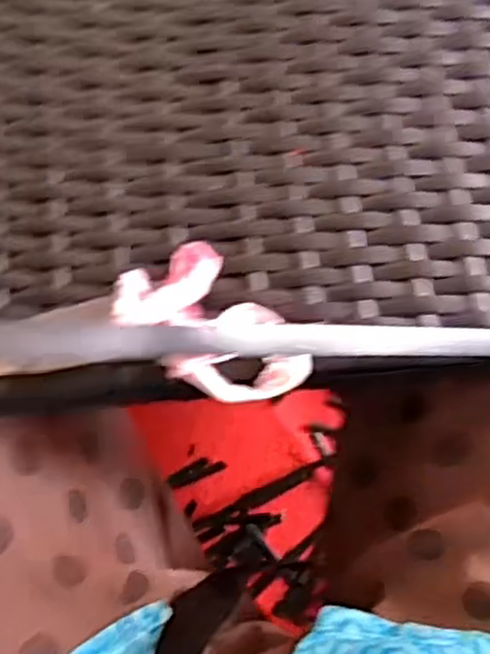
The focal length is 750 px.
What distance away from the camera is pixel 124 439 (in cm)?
45.9

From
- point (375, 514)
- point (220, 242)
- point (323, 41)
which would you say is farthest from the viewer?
point (375, 514)

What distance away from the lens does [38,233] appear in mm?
353

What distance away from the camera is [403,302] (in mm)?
358

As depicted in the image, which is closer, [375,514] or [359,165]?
[359,165]

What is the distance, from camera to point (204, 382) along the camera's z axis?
13.05 inches

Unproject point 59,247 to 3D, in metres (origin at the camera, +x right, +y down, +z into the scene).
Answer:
(-0.088, -0.038, 0.352)

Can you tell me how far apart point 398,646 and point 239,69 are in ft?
0.965

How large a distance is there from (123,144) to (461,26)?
193 mm

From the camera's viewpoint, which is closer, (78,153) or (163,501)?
(78,153)

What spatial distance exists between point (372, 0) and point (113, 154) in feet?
0.540

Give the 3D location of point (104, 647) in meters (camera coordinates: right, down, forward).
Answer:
(-0.070, 0.158, 0.365)

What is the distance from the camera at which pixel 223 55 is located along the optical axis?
1.289 feet

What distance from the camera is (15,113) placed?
1.208ft

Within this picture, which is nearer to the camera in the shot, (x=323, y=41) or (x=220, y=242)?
(x=220, y=242)

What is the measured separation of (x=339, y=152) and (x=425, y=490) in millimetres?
180

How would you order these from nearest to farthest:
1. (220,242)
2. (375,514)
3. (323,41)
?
1. (220,242)
2. (323,41)
3. (375,514)

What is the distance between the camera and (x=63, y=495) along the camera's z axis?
15.11 inches

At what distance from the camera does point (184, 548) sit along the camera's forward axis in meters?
0.471

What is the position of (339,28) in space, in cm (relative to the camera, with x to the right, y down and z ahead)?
(4.9, -15.8, 39.9)

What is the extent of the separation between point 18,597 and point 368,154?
0.900 ft

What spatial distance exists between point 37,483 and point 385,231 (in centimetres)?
21.3

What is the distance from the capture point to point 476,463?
0.385m
